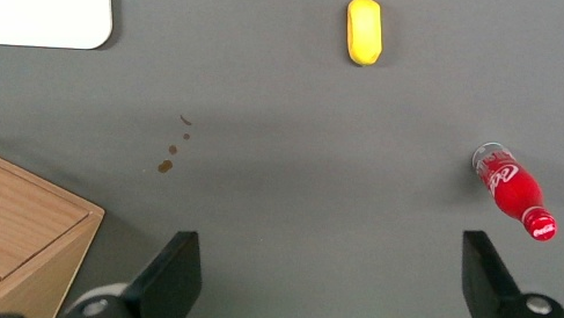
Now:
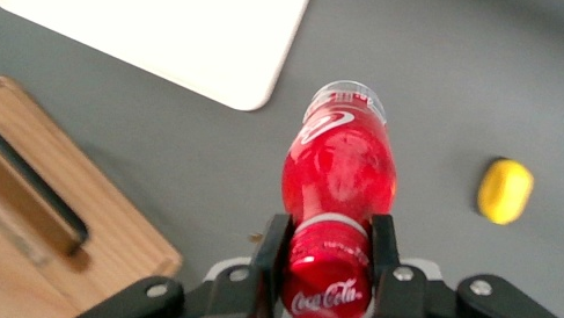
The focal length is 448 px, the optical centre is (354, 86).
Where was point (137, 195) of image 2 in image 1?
[41, 167]
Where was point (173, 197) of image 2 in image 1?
[73, 156]
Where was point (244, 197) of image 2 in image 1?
[136, 131]
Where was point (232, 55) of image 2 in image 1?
[65, 0]
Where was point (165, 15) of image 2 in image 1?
out of view
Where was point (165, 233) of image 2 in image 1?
[81, 193]
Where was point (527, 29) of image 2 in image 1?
out of view
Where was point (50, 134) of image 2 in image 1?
out of view
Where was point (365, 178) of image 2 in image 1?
out of view
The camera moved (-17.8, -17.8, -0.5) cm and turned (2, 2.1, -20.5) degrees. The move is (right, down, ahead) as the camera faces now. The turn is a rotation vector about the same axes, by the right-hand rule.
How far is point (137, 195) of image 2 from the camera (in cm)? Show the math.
Same point in image 1: (41, 167)
Lens distortion: small
Without the rotation = (41, 167) rotated by (-2, -2.1, 20.5) degrees = (4, 64)
Shift in x = 4 - 137 = -133 px
Pixels from centre = 4 - 354 = -350 px
Depth = (focal length * move right - pixels from centre * move ahead) / shift = (448 * (-17.8) - (-350) * (-0.5)) / (-133) = (-7974.4 - 175) / (-133) = -8149.4 / (-133) = 61.3 cm
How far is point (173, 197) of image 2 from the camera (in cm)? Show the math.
Same point in image 1: (73, 156)
Lens distortion: small
Without the rotation = (73, 156) rotated by (-2, -2.1, 20.5) degrees = (39, 65)
Shift in x = 39 - 173 = -134 px
Pixels from centre = 39 - 354 = -315 px
Depth = (focal length * move right - pixels from centre * move ahead) / shift = (448 * (-17.8) - (-315) * (-0.5)) / (-134) = (-7974.4 - 157.5) / (-134) = -8131.9 / (-134) = 60.7 cm
